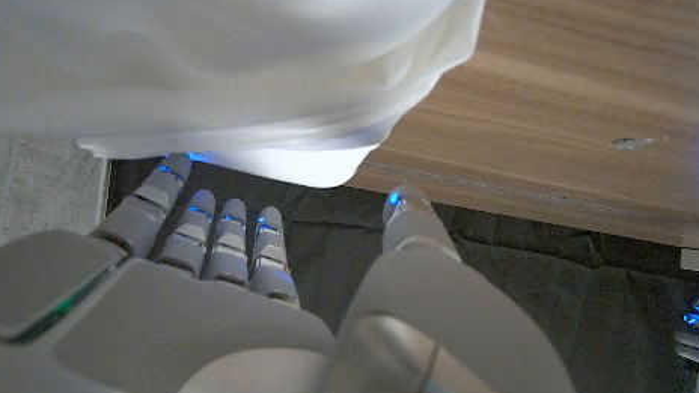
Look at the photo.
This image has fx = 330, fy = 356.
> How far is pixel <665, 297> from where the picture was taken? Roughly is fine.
The camera is separated from pixel <665, 297> by 104 centimeters.
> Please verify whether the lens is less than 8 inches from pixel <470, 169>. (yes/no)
No.
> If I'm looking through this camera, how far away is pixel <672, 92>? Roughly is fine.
The z-distance from the camera to pixel <672, 92> is 17 centimeters.
